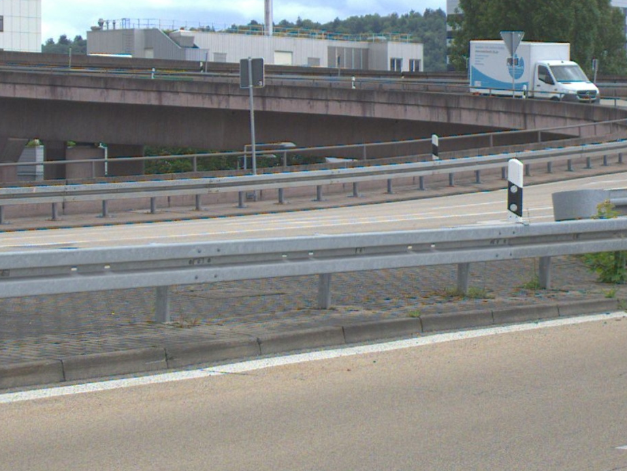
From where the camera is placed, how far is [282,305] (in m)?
18.8

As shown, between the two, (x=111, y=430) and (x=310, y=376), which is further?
(x=310, y=376)

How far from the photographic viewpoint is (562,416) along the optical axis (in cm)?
1337

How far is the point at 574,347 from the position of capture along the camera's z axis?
17165mm

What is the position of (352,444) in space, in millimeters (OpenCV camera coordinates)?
(205, 1074, 12088)

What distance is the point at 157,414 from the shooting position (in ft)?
43.5

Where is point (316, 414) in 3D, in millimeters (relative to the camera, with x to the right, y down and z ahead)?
(19, 1012, 13359)

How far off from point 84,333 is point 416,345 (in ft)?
8.28

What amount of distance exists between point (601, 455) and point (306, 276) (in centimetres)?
604

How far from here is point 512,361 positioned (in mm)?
16201

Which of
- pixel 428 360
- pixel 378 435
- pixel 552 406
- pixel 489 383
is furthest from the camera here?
pixel 428 360

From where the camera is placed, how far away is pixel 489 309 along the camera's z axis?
18922 mm

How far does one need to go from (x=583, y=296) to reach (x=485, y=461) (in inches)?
365

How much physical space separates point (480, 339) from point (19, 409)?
5233 millimetres

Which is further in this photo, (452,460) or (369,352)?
(369,352)

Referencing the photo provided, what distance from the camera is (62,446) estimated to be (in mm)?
11882

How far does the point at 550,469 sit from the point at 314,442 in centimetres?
141

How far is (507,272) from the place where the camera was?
23.0 meters

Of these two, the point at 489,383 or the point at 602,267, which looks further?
the point at 602,267

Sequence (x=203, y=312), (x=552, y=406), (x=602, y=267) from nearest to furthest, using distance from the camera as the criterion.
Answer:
(x=552, y=406) → (x=203, y=312) → (x=602, y=267)

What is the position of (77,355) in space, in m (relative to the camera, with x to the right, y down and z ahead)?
(-1.54, 0.77, 15.16)

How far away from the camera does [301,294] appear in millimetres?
19866

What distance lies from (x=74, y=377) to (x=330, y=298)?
505cm
